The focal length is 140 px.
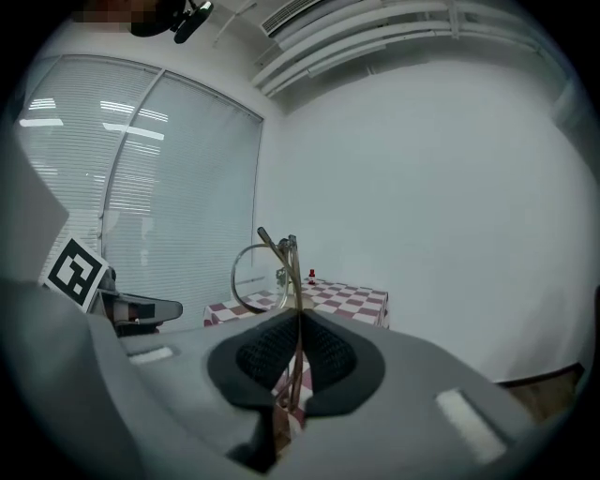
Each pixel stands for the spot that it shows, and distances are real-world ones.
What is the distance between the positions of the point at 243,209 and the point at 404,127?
138.0 centimetres

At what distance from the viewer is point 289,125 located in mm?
1349

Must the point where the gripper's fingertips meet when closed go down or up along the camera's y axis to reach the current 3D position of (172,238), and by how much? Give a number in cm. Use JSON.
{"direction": "up", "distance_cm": 6.3}

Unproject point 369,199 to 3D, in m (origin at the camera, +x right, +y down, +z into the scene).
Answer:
(0.462, -0.276, 0.879)

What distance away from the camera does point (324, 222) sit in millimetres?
1081

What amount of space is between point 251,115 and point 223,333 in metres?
1.718

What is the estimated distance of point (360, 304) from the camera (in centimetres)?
63.2

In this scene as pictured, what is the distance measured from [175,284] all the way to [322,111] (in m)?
1.899

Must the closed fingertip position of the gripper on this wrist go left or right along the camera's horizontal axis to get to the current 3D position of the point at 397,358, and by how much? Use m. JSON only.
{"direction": "right", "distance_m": 0.047}

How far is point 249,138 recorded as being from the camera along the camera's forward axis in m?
1.125

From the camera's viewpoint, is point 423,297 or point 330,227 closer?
point 423,297

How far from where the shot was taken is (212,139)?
86.3cm

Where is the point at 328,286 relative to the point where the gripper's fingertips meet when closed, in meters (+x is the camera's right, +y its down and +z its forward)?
(0.193, 0.261, 0.819)

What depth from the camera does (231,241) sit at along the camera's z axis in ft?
3.443

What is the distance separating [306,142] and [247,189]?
0.729 m

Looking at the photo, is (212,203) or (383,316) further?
(212,203)

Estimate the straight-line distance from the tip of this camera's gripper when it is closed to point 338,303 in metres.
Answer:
0.638

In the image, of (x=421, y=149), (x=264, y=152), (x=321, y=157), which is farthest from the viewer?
(x=264, y=152)

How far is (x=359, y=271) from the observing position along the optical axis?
35.93 inches

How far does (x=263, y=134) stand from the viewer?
1.220 meters

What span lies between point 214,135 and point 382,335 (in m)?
1.406

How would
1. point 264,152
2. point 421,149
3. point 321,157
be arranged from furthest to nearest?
1. point 264,152
2. point 321,157
3. point 421,149

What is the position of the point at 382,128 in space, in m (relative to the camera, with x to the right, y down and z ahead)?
(0.598, -0.814, 0.791)

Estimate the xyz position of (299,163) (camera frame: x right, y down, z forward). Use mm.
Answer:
(-15, -723, 1239)

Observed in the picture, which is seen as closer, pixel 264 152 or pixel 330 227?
pixel 330 227

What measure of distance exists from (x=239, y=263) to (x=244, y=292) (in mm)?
238

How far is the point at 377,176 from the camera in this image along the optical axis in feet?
2.767
